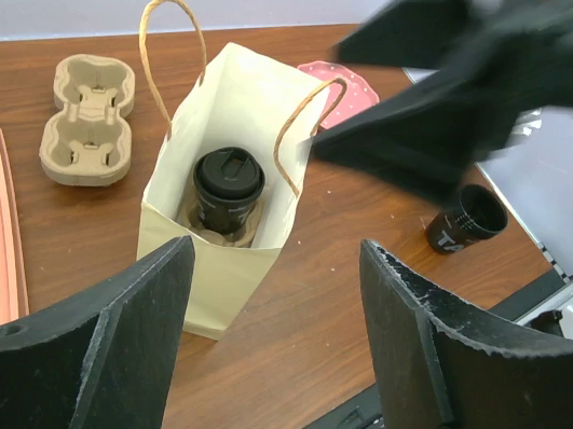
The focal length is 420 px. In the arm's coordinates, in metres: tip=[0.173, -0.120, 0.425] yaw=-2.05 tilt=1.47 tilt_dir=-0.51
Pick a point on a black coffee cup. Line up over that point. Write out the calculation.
Black coffee cup: at (228, 175)
Where the gripper would land: (172, 407)
Error right in the picture ≈ 0.016 m
Error up in the picture ≈ 0.238 m
Picture right, in the arm's axes = (cos(yaw), sin(yaw)) = (cos(-2.05), sin(-2.05)) = (-0.461, -0.887)
Picture up, in the arm's axes = (-sin(yaw), cos(yaw)) = (0.887, -0.461)
Move = error right · picture right + error up · picture up = 0.016 · (-0.461, -0.887) + 0.238 · (0.887, -0.461) = (0.204, -0.124) m
Goal = tip + move = (0.173, -0.120) + (0.204, -0.124) = (0.377, -0.244) m
Distance to move = √(0.204² + (-0.124)²) = 0.239 m
Already lined up (within 0.02 m)? 0.239 ≥ 0.02, so no
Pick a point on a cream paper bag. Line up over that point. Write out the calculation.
Cream paper bag: at (249, 101)
Where the gripper would land: (172, 407)
Error right in the picture ≈ 0.021 m
Error up in the picture ≈ 0.291 m
Picture right, in the arm's axes = (cos(yaw), sin(yaw)) = (cos(-2.05), sin(-2.05)) = (-0.461, -0.887)
Picture up, in the arm's axes = (-sin(yaw), cos(yaw)) = (0.887, -0.461)
Move = error right · picture right + error up · picture up = 0.021 · (-0.461, -0.887) + 0.291 · (0.887, -0.461) = (0.248, -0.153) m
Goal = tip + move = (0.173, -0.120) + (0.248, -0.153) = (0.421, -0.273) m
Distance to move = √(0.248² + (-0.153)²) = 0.291 m
Already lined up (within 0.02 m)? 0.291 ≥ 0.02, so no
